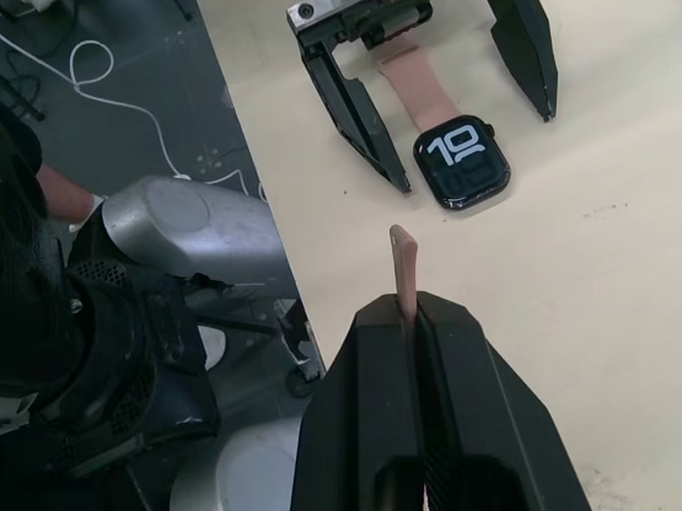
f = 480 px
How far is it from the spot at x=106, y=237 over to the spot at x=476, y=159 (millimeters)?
around 259 mm
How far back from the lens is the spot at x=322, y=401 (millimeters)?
around 70 mm
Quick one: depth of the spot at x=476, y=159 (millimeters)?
around 223 mm
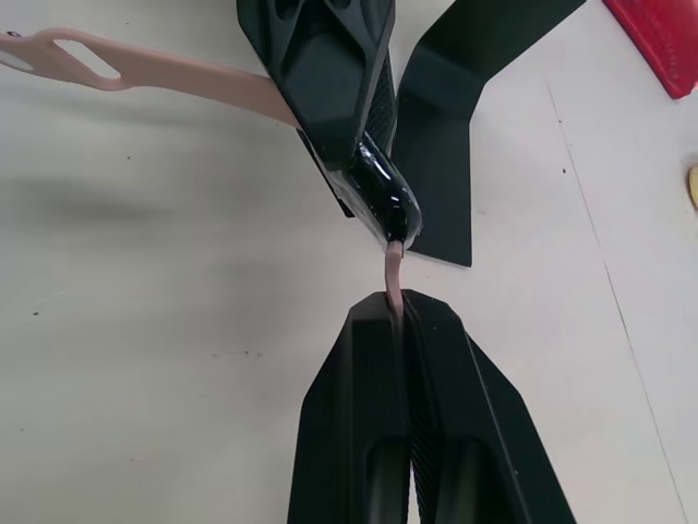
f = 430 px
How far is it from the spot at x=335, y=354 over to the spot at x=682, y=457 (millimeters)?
around 288 mm
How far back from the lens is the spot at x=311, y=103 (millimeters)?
around 79 mm
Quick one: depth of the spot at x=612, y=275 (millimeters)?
around 278 mm
